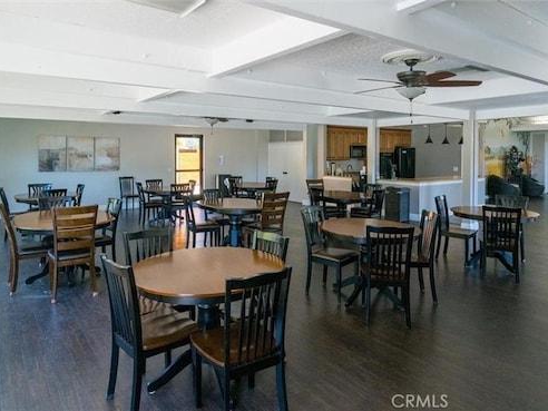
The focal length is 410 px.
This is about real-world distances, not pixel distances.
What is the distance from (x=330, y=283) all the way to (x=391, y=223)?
3.17 feet

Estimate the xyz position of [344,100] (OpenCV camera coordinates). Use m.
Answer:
(1.04, -1.54, 6.14)

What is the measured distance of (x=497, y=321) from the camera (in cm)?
370

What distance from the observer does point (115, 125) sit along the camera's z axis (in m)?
10.9

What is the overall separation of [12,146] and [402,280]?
950 centimetres

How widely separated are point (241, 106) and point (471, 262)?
4291 mm

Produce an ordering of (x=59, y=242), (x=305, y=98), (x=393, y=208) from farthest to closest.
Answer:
(x=393, y=208) > (x=305, y=98) > (x=59, y=242)

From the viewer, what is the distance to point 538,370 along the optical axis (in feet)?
9.40

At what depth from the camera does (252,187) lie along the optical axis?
9.56 m

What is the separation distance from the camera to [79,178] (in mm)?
10443

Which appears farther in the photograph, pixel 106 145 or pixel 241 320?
pixel 106 145

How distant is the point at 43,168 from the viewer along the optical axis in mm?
9896

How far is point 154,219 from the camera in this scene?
30.0 feet

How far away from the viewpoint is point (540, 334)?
3.44 meters

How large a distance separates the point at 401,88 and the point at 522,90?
2293 mm

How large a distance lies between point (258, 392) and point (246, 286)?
94cm

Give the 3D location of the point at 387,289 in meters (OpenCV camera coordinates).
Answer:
(1.08, 0.80, 4.01)

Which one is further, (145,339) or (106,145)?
(106,145)

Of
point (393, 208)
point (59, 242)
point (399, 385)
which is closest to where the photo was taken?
point (399, 385)

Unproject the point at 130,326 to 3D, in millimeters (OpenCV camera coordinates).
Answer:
(-781, 662, 2243)

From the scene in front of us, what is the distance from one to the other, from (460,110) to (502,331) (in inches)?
228

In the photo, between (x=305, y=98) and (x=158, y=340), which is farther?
(x=305, y=98)

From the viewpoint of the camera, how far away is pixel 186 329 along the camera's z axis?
8.13 ft
